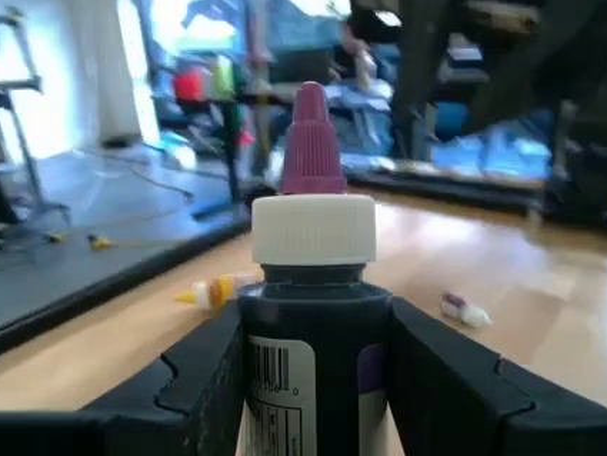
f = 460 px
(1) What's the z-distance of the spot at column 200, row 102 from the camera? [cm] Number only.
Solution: 289.3
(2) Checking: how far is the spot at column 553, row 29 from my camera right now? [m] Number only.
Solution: 0.205
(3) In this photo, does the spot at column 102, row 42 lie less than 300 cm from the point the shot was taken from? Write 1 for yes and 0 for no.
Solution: 0
